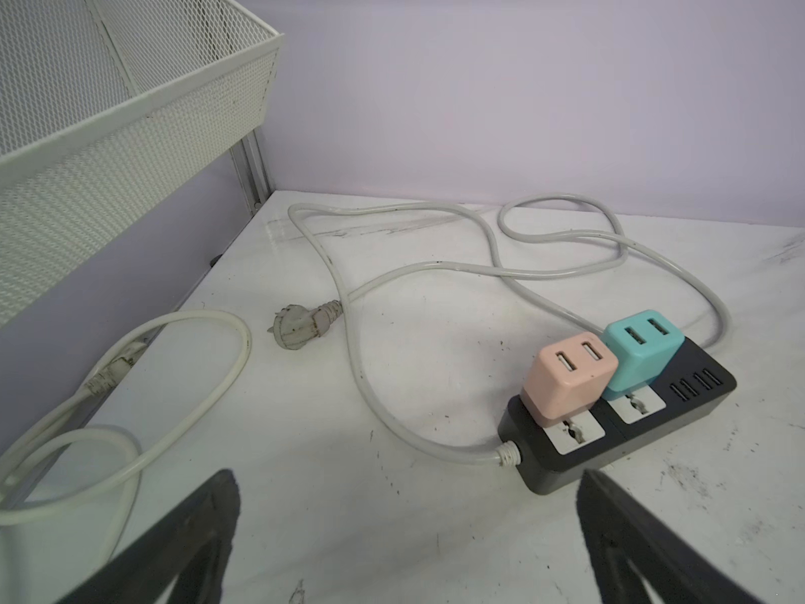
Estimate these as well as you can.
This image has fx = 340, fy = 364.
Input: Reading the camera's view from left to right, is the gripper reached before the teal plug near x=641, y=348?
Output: Yes.
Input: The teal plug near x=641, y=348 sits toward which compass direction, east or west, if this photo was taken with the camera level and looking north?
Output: East.
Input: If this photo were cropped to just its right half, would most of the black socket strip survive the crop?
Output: Yes.
